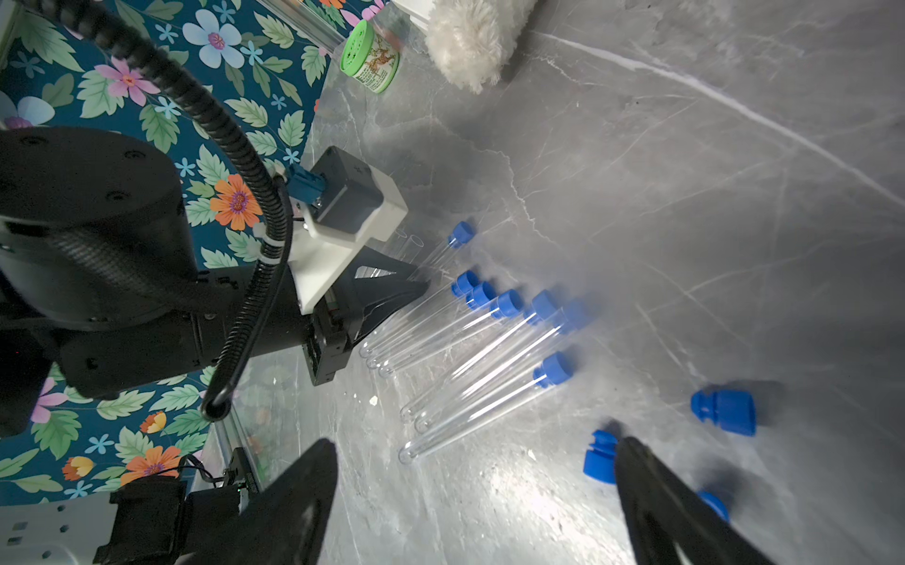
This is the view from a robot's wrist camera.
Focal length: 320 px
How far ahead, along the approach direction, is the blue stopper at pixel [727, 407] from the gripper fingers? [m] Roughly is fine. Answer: 0.03
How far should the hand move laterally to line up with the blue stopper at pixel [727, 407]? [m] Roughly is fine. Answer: right: 0.10
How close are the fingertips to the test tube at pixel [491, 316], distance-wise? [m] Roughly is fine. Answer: 0.14
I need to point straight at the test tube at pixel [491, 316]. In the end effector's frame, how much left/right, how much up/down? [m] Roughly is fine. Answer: right: 0.02, down: 0.04
